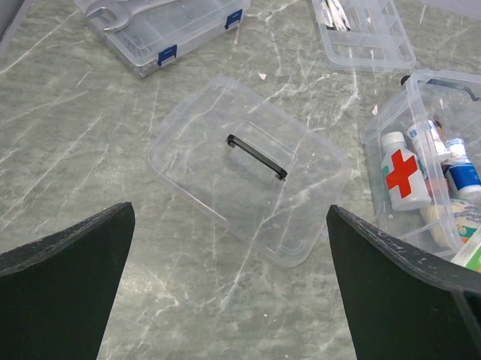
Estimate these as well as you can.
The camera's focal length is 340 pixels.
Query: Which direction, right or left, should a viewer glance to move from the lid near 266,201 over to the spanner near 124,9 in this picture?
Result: left
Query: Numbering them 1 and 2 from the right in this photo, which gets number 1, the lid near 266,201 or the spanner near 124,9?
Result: the lid
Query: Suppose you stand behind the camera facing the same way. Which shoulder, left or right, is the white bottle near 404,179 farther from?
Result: left
